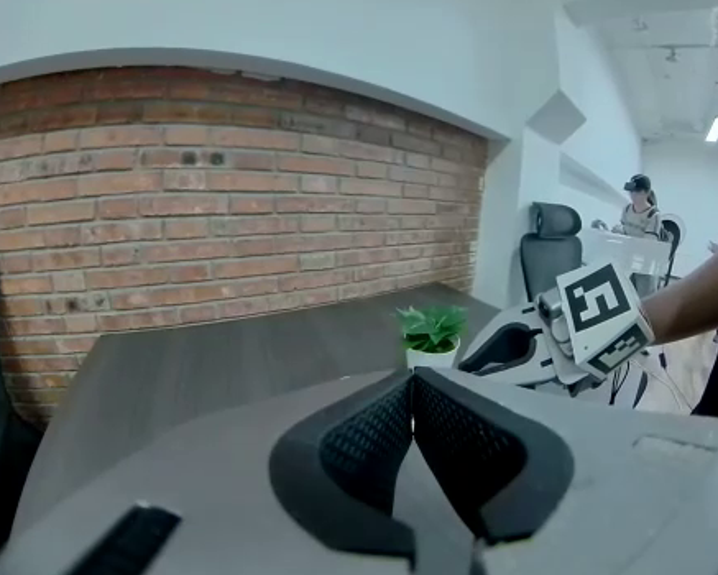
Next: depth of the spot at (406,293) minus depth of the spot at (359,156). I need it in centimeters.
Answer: Roughly 22.0 cm
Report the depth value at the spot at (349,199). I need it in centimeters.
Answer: Roughly 75.5 cm
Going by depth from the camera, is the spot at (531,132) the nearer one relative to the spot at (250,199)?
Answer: No
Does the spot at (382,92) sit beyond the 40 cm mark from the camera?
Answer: Yes
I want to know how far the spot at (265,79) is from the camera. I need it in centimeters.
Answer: Roughly 52.2 cm
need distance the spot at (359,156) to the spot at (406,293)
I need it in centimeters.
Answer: Roughly 52.0 cm
